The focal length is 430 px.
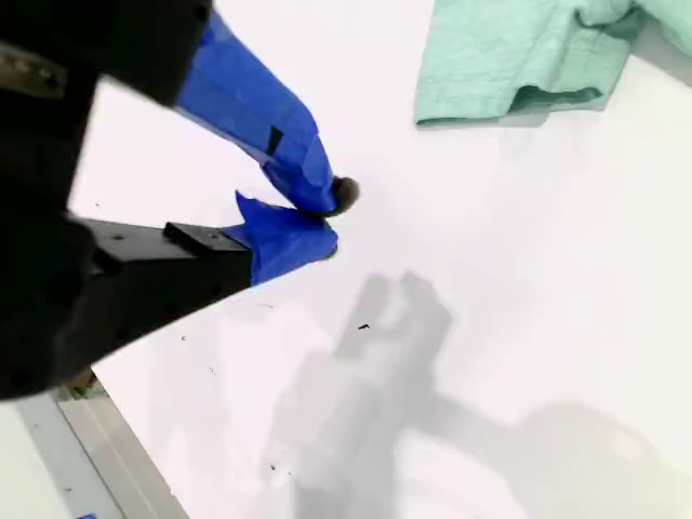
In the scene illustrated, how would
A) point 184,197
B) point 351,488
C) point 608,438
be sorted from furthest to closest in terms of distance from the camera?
point 184,197
point 351,488
point 608,438

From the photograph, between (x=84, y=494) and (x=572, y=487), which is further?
(x=84, y=494)

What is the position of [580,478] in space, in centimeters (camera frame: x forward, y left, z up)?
(12.7, -6.9, -6.4)

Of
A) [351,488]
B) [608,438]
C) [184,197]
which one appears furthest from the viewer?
[184,197]

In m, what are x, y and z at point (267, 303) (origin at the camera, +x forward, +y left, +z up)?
(0.209, 0.040, -0.019)

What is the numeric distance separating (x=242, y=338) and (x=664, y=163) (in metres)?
0.18

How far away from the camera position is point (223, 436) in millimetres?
212

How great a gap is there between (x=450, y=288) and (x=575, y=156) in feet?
0.20

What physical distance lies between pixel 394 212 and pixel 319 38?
100 mm

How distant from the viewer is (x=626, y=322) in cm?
12.5

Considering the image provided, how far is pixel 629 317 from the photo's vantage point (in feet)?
0.41

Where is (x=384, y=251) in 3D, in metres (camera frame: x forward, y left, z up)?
(0.177, -0.015, 0.006)

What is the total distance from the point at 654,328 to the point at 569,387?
30 mm

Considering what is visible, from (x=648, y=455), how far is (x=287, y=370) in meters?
0.14

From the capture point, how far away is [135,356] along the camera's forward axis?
0.26 m

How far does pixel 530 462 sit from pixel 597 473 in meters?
0.02

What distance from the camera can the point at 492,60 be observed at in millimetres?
154

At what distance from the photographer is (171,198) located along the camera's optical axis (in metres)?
0.24

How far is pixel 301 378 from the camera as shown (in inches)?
7.56

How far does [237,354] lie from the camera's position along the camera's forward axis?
0.21 m

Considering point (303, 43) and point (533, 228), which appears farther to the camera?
point (303, 43)

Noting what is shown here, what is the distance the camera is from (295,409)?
0.19m

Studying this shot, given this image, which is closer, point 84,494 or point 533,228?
point 533,228
